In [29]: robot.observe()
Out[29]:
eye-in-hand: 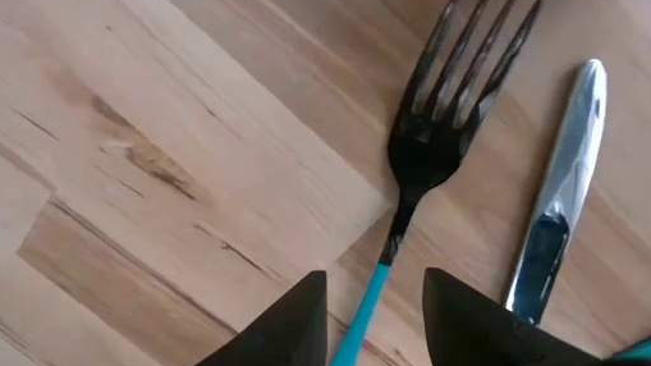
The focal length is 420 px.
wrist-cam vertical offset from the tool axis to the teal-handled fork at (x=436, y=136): Up 3 cm.
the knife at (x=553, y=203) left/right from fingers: Right 6 cm.
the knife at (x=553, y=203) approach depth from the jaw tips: 4 cm.
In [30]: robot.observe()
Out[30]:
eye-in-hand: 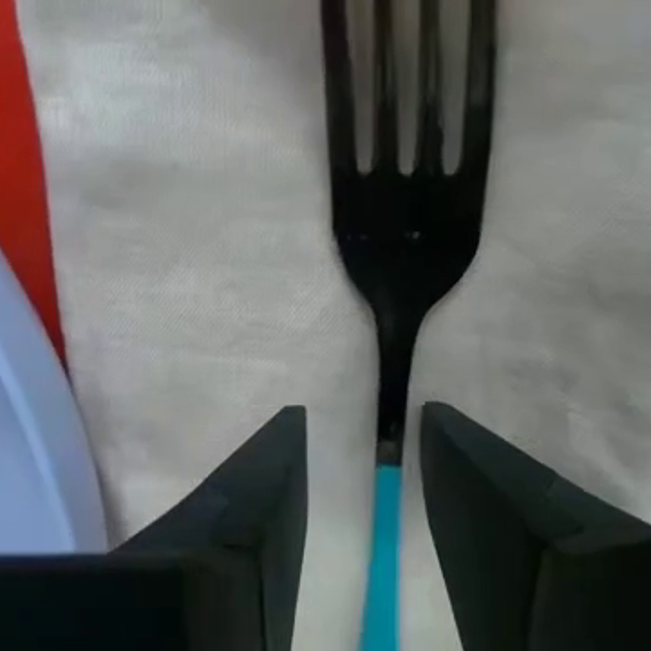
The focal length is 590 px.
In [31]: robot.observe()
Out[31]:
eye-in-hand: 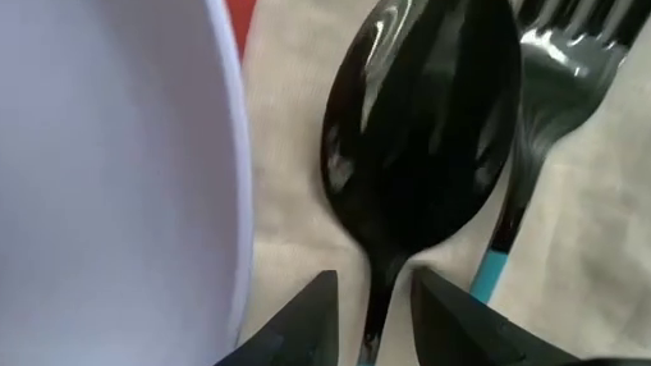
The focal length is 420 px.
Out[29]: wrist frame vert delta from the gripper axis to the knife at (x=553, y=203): Up 1 cm.
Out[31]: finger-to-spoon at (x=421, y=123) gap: 4 cm.
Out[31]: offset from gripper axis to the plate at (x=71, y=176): Left 8 cm, then up 3 cm.
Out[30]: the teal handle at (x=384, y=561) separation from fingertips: 3 cm.
